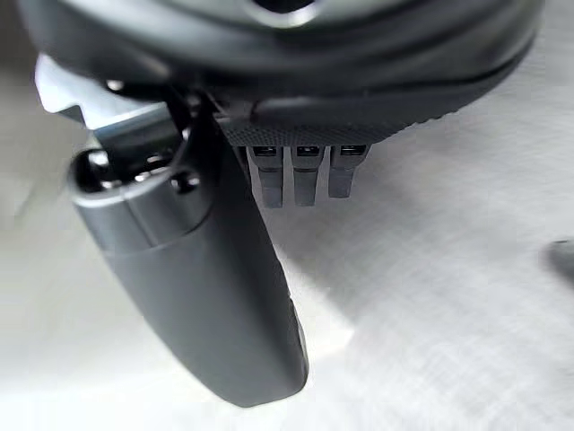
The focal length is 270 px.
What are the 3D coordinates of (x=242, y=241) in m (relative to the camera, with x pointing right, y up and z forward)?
(-0.011, -0.005, 0.062)

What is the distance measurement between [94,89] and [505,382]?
2.220 ft

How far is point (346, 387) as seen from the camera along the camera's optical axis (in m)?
0.625

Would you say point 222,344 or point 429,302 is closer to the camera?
point 222,344

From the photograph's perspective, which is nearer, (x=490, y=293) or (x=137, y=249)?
(x=137, y=249)

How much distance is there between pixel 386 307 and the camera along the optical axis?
0.611 meters

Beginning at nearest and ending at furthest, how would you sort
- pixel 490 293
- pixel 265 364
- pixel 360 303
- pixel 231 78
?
pixel 231 78 < pixel 265 364 < pixel 490 293 < pixel 360 303

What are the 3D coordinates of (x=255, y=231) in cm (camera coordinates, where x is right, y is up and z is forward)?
(-0.9, -0.3, 6.7)

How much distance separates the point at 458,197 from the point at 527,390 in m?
0.365

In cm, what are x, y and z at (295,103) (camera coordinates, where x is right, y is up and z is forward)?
(0.1, 2.3, 5.5)

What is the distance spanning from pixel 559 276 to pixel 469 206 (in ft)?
0.606

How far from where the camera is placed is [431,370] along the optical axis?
0.542 metres

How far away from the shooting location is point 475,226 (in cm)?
54.4

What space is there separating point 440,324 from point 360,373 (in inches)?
8.34

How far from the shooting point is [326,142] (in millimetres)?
76

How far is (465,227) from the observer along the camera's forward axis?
553 millimetres

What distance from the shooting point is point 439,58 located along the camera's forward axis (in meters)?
0.046

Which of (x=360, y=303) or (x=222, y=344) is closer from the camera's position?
(x=222, y=344)

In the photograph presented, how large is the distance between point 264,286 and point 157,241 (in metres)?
0.029

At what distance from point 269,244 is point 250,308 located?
0.67 inches

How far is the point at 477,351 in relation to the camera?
1.660 feet

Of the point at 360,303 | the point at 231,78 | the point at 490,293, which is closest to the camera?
the point at 231,78

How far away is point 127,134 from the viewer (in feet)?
0.166
